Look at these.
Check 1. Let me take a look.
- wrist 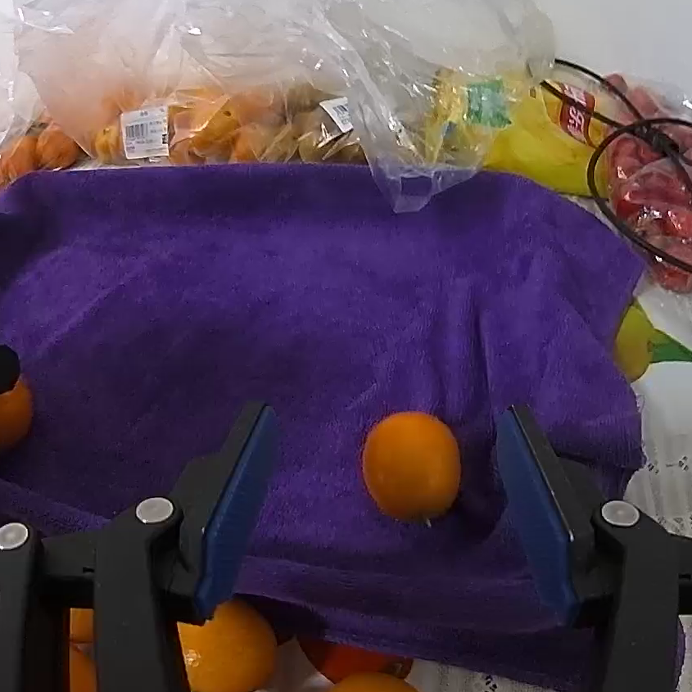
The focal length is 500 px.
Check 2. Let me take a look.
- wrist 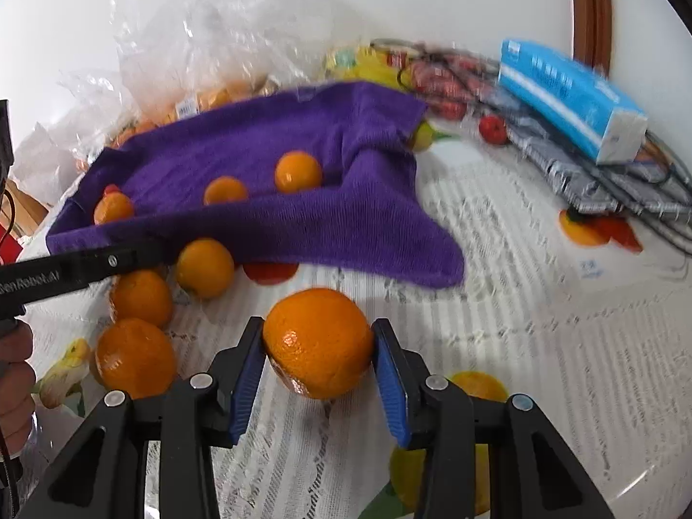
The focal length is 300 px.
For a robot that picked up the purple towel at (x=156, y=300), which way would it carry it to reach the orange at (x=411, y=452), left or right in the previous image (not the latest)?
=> right
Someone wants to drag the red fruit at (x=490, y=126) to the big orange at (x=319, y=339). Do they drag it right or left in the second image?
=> left
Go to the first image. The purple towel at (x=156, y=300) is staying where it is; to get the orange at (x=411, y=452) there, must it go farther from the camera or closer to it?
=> farther
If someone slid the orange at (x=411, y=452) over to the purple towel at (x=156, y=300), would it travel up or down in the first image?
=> up
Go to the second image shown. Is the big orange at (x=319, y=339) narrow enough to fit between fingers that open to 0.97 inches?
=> No
